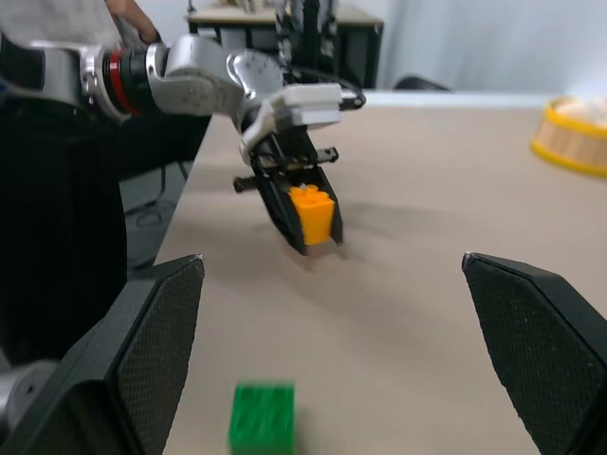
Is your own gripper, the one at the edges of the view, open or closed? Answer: Open
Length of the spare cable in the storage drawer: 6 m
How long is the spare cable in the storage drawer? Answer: The spare cable in the storage drawer is 6 m long.
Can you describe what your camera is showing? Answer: Across a pale tabletop, another robot arm's gripper holds an orange block, with a green block in the foreground and a yellow-rimmed round container off to the right.
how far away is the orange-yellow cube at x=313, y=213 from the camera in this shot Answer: The orange-yellow cube at x=313, y=213 sits 296 mm from the camera.
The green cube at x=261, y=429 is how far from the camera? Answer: From where the picture was taken, the green cube at x=261, y=429 is about 165 mm away.
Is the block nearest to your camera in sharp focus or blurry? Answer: Blurry
